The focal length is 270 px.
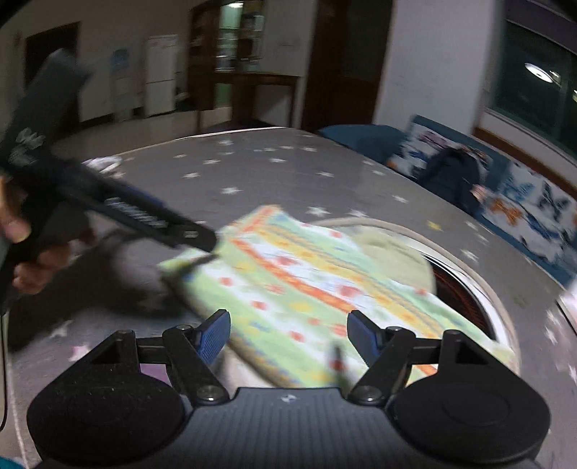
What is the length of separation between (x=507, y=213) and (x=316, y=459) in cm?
170.6

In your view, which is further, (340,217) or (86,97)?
(86,97)

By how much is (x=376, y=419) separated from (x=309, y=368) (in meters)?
0.128

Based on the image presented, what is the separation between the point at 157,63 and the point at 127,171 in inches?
168.49

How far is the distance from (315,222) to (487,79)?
2.104m

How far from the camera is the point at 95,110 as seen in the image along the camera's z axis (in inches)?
124.87

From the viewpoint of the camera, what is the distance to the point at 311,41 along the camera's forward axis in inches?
79.59

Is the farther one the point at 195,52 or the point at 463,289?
the point at 195,52

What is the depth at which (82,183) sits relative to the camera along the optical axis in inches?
4.22

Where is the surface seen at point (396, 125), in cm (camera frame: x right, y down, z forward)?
(84.9, -97.8, 181.8)

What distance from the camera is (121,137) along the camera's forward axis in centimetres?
276.9

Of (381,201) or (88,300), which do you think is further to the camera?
(381,201)

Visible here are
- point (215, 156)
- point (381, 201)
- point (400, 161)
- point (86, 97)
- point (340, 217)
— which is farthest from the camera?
point (86, 97)

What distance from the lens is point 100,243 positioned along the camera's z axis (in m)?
0.254

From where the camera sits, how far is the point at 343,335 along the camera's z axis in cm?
18.7

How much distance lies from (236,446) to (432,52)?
2.213 metres

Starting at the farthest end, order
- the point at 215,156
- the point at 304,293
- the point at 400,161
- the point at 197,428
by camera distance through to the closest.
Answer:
1. the point at 400,161
2. the point at 215,156
3. the point at 304,293
4. the point at 197,428

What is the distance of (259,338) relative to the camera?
0.589 feet

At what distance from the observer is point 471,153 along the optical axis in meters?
1.293

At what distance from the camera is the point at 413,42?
1.384 m

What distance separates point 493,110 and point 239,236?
8.227ft

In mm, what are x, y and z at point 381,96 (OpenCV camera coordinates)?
(744, -1231, 1815)

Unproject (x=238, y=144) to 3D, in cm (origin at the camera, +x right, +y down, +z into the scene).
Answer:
(-10.9, -23.3, 55.3)
